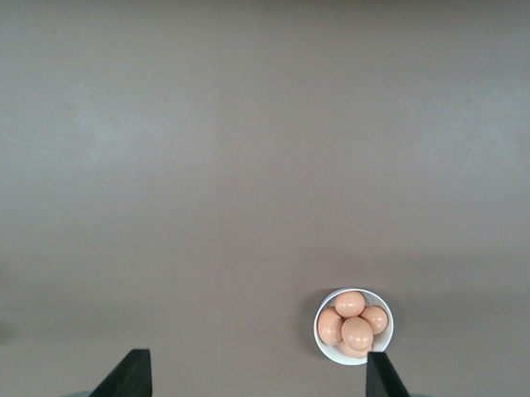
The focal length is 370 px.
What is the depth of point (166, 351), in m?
0.589
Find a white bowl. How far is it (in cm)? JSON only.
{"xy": [382, 340], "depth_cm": 55.0}
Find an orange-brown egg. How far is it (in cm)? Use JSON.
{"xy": [329, 321], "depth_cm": 54.5}
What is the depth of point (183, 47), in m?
0.527
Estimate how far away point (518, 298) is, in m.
0.588
